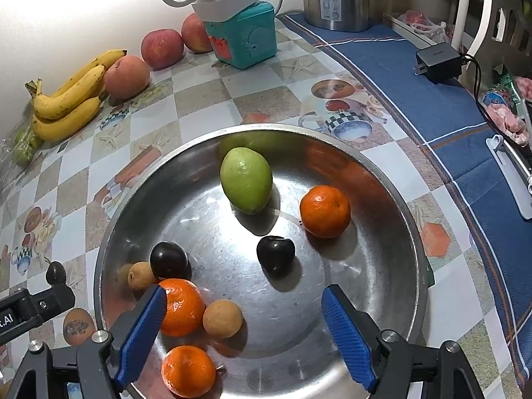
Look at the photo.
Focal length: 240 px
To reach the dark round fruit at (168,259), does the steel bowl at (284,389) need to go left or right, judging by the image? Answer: Left.
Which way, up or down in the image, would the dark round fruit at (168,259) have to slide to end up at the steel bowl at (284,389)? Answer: Down.
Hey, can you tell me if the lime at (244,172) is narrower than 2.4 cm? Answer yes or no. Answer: No.
